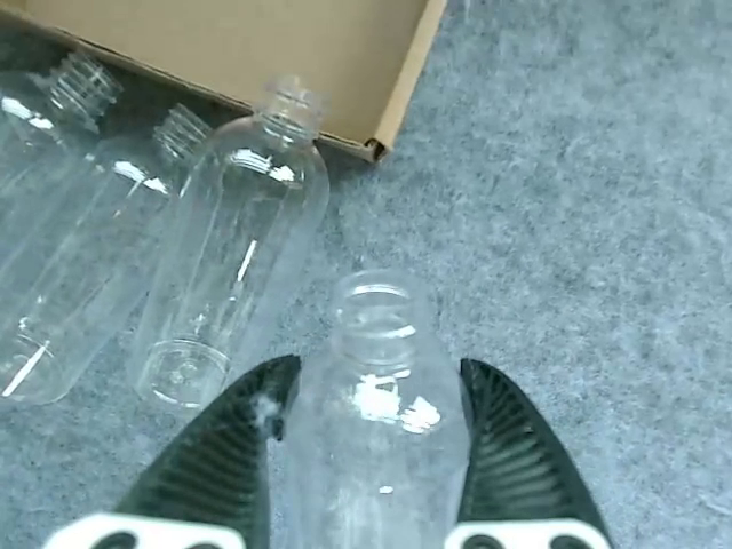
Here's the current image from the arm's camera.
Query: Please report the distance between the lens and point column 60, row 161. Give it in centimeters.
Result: 19.4 cm.
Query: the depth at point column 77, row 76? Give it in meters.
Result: 0.168 m.
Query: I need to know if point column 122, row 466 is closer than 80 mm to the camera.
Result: No.
